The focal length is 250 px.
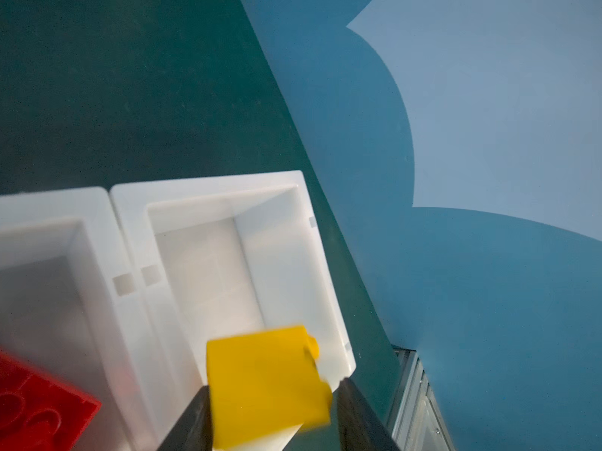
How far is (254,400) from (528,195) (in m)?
0.334

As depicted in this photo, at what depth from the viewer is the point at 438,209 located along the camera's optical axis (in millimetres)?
333

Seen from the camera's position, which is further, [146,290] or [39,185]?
[39,185]

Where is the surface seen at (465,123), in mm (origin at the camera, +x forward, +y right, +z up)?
(287, 164, 95)

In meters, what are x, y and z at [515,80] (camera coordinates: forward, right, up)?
(0.260, 0.188, 0.119)

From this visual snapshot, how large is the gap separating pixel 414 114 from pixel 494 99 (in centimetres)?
6.6

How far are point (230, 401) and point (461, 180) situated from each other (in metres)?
0.322

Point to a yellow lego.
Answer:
(260, 393)

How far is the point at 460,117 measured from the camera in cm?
28.7

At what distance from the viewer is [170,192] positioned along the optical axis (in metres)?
0.111

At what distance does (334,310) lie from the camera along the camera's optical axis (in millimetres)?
185

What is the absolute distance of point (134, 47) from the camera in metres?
0.186

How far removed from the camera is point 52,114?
0.456 feet

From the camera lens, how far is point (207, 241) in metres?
0.194

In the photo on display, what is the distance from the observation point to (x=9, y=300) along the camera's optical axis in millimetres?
106

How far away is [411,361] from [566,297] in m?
0.211

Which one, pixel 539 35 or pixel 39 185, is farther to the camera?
pixel 539 35

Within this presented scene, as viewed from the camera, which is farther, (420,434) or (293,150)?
(420,434)
